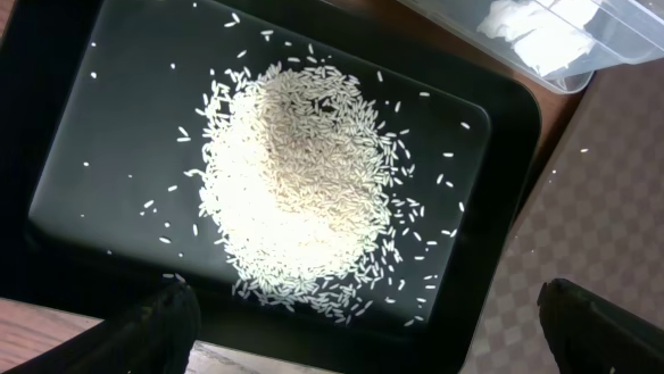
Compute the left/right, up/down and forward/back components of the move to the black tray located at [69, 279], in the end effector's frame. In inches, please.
6.4 in to the left, 2.7 in down, 3.2 in forward
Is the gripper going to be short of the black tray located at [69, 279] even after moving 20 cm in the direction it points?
No
